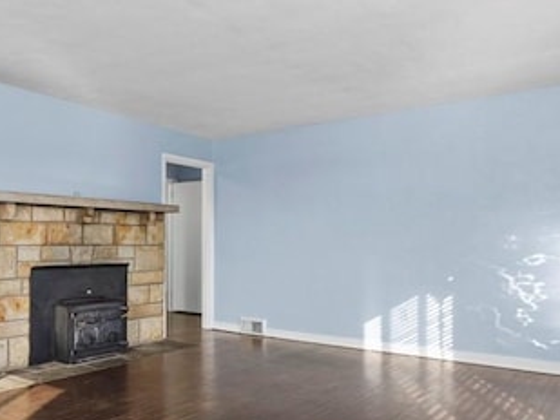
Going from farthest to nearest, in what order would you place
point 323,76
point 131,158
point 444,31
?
point 131,158, point 323,76, point 444,31

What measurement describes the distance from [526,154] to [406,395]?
2488mm

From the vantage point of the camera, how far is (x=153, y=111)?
5.51m

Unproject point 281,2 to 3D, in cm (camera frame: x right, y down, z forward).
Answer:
(-1, -118, 321)

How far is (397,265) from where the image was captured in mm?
5691

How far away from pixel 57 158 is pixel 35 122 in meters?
0.39

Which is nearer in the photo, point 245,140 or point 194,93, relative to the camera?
point 194,93

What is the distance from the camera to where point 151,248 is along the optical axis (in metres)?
5.85

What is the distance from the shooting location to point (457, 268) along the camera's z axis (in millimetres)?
5408

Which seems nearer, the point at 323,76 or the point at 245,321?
the point at 323,76

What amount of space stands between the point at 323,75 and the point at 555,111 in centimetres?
208

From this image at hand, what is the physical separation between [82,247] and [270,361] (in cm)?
214

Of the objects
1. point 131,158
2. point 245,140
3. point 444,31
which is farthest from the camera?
point 245,140

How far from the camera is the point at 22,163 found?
4602mm

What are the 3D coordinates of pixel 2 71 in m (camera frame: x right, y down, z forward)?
(-2.25, -1.12, 4.13)

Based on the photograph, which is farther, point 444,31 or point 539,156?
point 539,156

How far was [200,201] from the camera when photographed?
8.64 m

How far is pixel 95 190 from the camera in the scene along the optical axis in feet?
17.5

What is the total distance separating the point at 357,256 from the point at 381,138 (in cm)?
126

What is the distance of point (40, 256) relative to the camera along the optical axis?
458 cm

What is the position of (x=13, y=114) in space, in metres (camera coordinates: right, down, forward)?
(-2.40, -0.86, 4.56)

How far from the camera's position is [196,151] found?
6.78m

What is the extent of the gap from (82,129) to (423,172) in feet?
11.3
